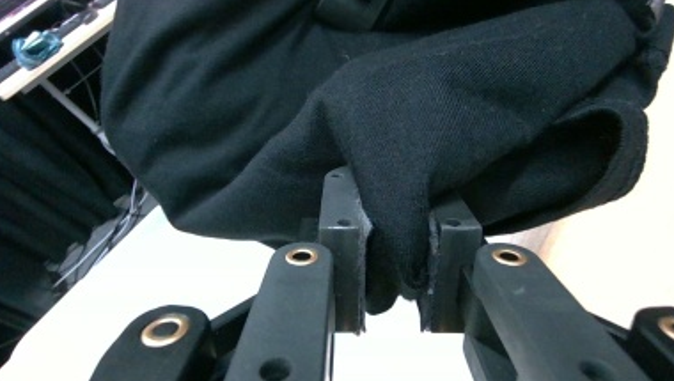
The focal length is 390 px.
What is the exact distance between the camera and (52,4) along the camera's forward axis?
62.44 inches

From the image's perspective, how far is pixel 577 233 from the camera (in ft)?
0.781

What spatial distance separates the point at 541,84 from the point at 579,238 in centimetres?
18.6

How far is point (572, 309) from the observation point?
0.059 metres

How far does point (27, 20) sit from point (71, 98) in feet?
1.090

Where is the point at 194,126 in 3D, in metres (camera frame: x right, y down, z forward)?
(-0.059, -0.026, 0.161)

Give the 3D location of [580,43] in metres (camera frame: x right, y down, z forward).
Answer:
(0.062, -0.038, 0.096)

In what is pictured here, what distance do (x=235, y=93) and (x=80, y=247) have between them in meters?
2.227

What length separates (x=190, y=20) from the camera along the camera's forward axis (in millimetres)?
145

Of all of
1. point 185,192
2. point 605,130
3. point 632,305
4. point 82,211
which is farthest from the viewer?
point 82,211

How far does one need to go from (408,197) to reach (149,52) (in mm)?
120

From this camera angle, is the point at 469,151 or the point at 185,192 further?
the point at 185,192

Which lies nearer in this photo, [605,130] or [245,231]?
[605,130]

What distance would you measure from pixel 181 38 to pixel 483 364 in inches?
5.89

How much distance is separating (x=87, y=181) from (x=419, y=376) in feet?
7.008

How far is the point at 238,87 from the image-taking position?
6.43 inches

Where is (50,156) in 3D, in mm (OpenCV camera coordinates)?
(-1302, -153, 1791)

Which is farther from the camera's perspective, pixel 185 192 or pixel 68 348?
pixel 68 348

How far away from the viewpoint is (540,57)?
92 millimetres

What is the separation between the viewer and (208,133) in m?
0.164

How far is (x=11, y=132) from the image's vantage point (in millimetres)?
1651

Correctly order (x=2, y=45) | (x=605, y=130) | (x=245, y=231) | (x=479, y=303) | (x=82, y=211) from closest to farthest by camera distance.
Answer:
1. (x=479, y=303)
2. (x=605, y=130)
3. (x=245, y=231)
4. (x=2, y=45)
5. (x=82, y=211)

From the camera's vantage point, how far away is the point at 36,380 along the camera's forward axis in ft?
1.009
